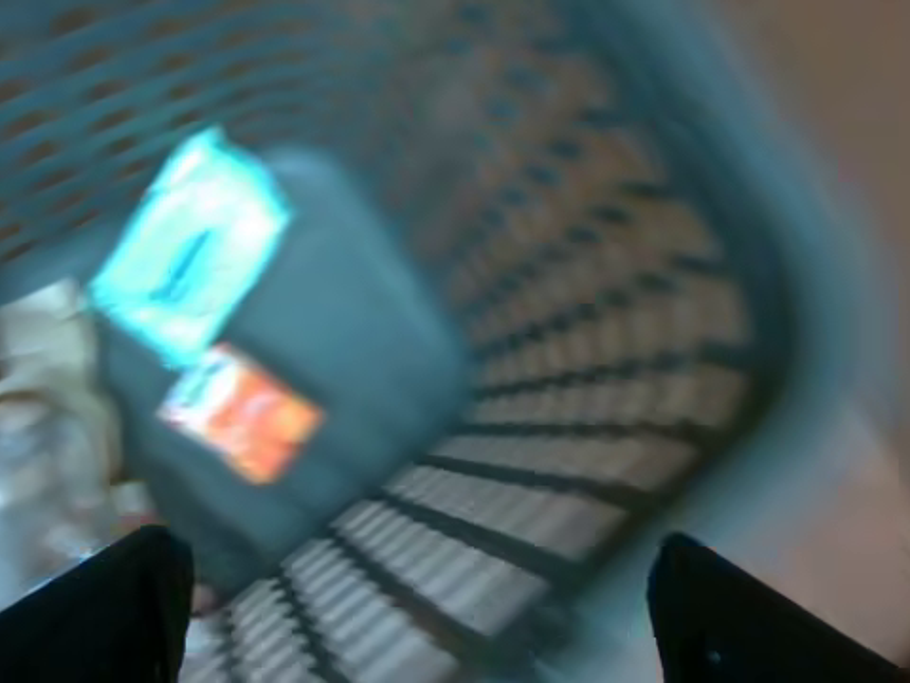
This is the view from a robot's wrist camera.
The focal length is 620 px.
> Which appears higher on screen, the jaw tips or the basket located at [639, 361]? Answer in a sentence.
In the image, the basket located at [639, 361] appears higher than the jaw tips.
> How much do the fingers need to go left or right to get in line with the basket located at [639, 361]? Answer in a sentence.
Taken left-right from the claw, the basket located at [639, 361] is located 9.8 cm to the right.
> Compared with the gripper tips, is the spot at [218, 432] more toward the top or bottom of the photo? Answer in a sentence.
The spot at [218, 432] is closer to the top edge than the gripper tips.
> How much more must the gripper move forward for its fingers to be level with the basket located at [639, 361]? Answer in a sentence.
Looking down the gripper's axis, the fingertips are behind the basket located at [639, 361] by 16.6 cm.
